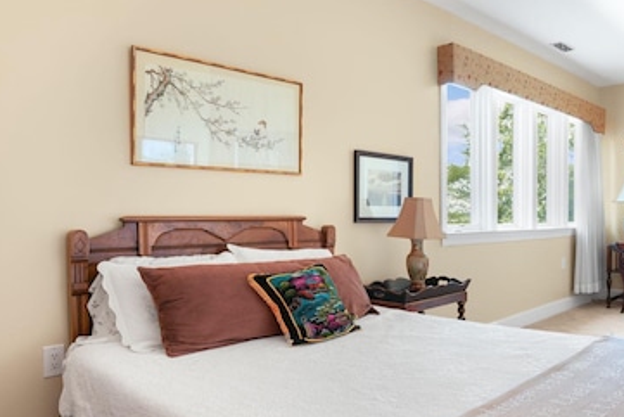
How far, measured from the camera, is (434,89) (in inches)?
154

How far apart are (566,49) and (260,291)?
4238mm

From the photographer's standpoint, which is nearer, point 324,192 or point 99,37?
point 99,37

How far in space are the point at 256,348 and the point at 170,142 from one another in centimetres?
111

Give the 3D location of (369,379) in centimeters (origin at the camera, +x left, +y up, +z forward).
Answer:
(-18, -53, 159)

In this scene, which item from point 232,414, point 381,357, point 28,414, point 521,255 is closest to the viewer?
point 232,414

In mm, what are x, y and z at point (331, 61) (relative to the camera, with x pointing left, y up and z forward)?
(-135, 902, 3224)

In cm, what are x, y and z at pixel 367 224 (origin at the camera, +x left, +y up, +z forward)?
(-38, -10, 343)

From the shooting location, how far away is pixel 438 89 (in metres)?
3.93

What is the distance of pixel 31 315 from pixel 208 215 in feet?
2.72

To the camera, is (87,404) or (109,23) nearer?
(87,404)

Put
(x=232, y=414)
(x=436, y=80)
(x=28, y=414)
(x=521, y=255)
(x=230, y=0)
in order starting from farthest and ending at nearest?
(x=521, y=255) > (x=436, y=80) > (x=230, y=0) > (x=28, y=414) > (x=232, y=414)

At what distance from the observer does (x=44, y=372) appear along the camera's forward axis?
228cm

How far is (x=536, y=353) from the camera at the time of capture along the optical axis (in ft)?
5.73

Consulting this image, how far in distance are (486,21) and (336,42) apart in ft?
5.54

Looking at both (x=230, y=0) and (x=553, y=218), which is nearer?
(x=230, y=0)

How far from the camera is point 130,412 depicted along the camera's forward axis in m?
1.61

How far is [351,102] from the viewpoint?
334cm

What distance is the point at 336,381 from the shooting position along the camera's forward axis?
158cm

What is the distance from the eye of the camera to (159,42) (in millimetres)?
2567

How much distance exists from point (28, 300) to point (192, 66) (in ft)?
4.08

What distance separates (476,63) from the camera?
158 inches

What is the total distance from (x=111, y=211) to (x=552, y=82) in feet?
14.9
